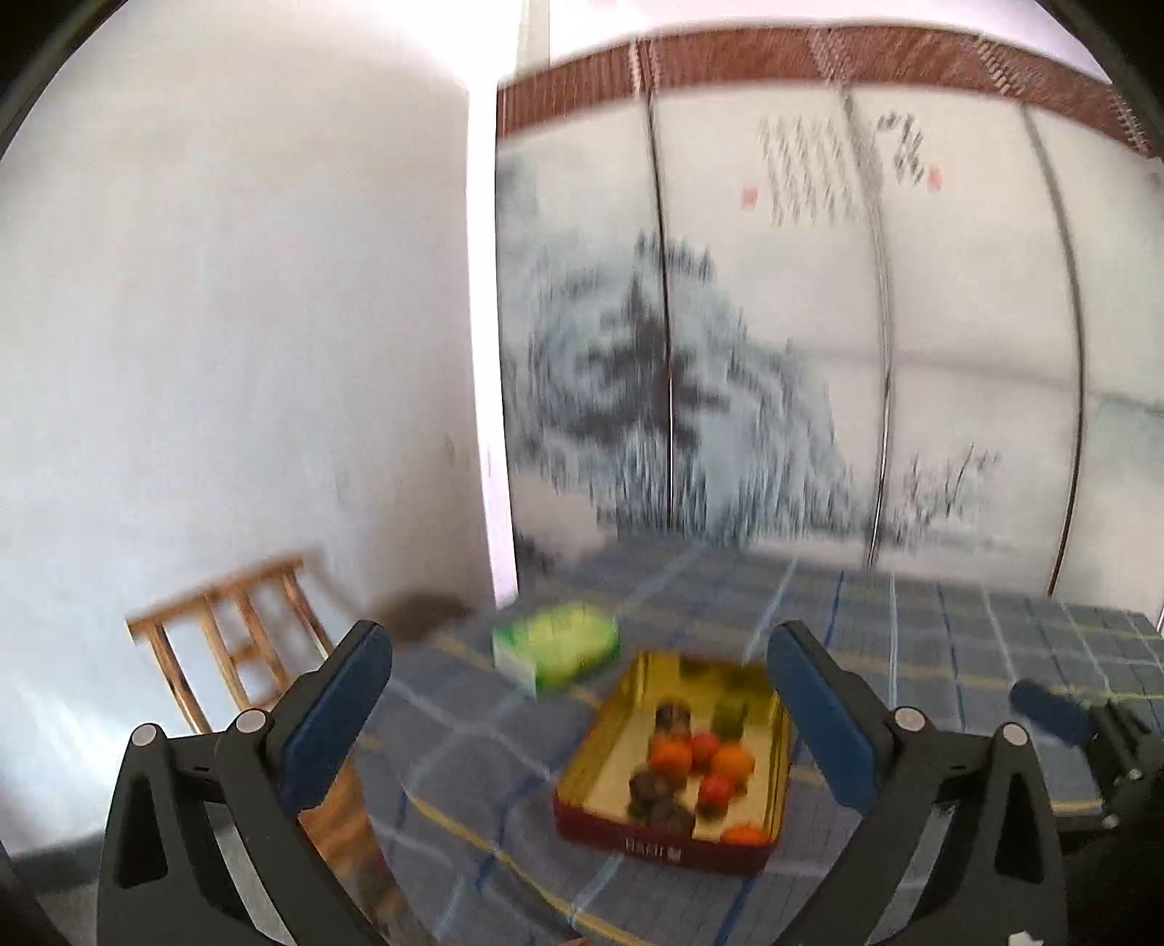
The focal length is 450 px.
Measured from the camera, is the rectangular gold-lined tin tray at (591,796) farther or closer than the green tissue pack at (564,642)?
Options: closer | farther
-> closer
With respect to the rectangular gold-lined tin tray at (591,796), does the green tissue pack at (564,642) appear down or up in the frame?
Options: down | up
-> up
